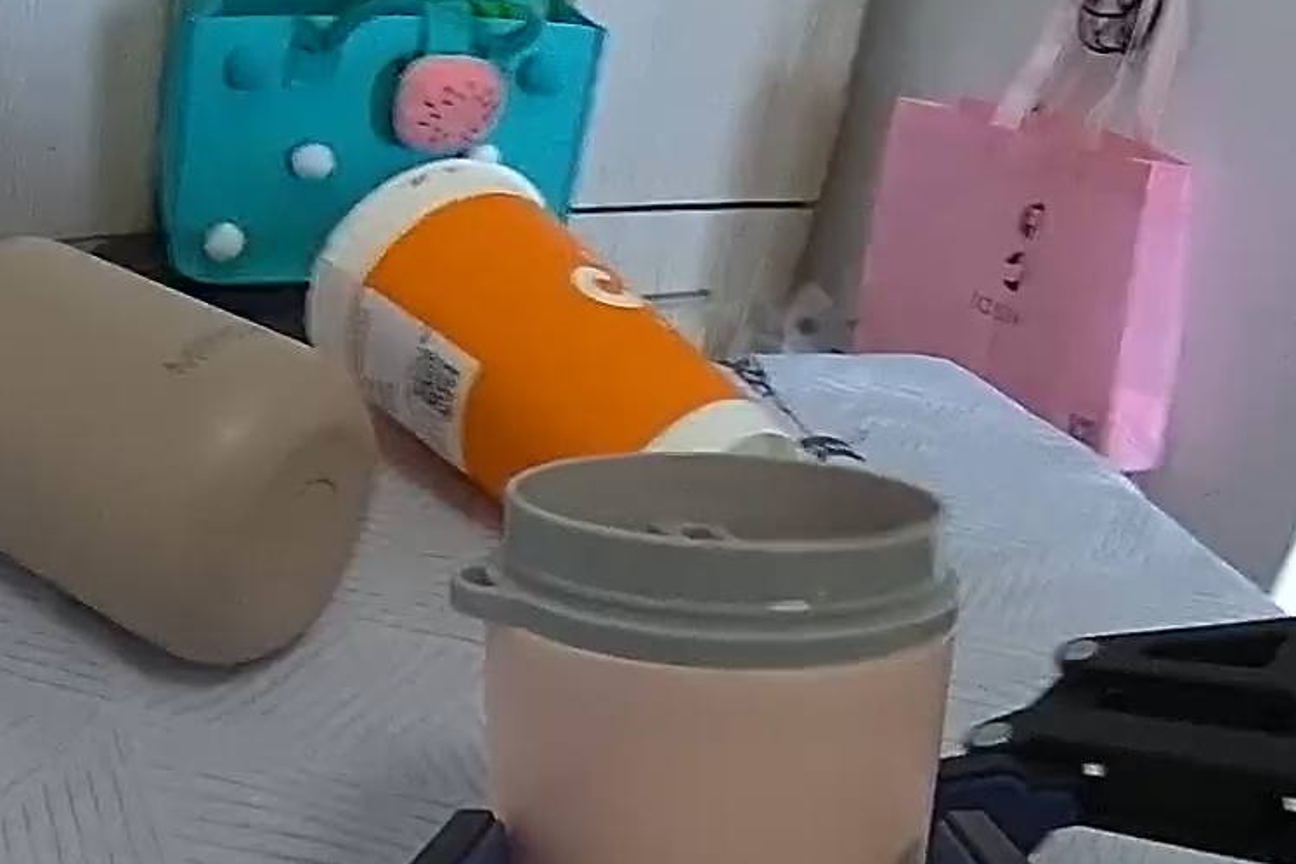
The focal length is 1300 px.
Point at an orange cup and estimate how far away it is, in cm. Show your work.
Pixel: (477, 324)
Edge pixels: (449, 460), (622, 279)
Size in the image = sqrt((622 - 449)^2 + (460 - 279)^2) = 250 px
True size ≈ 6.8 cm
Depth = focal length * true size / size in the image = 1300 * 6.8 / 250 = 35.4 cm
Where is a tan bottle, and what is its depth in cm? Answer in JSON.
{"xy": [177, 464], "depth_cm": 24.8}
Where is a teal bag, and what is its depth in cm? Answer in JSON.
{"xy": [312, 73], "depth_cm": 75.8}
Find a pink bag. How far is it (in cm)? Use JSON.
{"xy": [1024, 238], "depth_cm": 103.4}
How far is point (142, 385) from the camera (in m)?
0.252
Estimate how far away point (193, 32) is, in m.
0.706
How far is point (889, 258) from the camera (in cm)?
114.6
